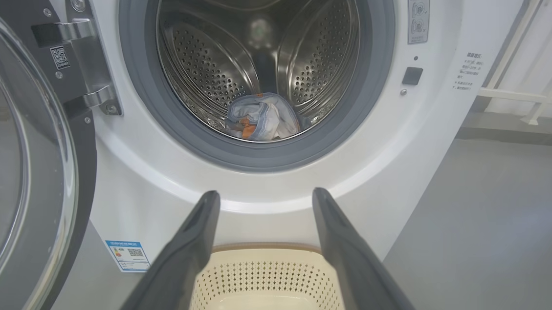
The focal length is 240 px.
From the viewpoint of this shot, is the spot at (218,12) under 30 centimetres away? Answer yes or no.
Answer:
No.
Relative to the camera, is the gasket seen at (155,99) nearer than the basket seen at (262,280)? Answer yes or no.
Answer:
Yes.
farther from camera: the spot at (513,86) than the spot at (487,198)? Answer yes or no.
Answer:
Yes.
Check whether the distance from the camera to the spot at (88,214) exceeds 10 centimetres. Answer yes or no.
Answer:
Yes.
